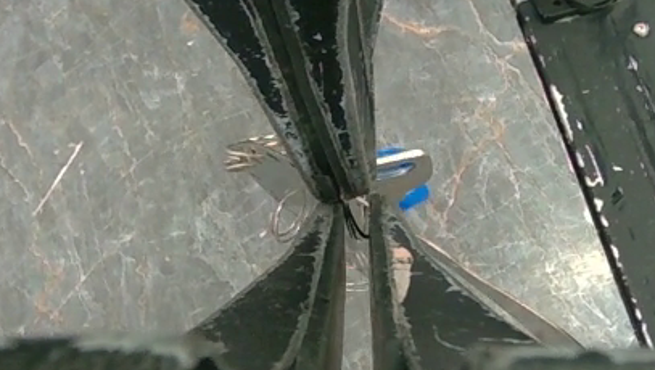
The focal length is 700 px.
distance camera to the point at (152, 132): 57.6 centimeters
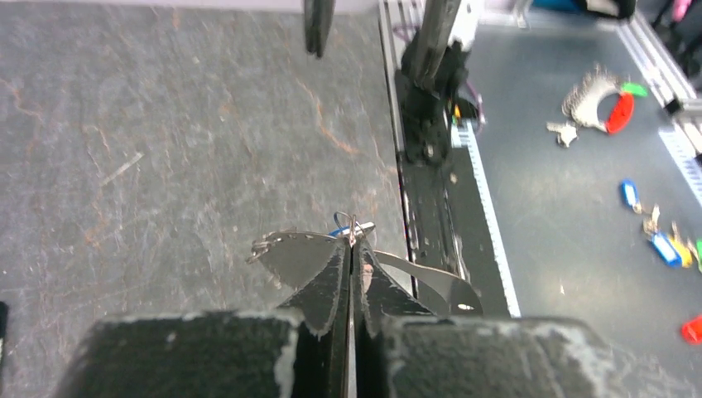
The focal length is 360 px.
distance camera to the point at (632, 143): 59.7 centimeters
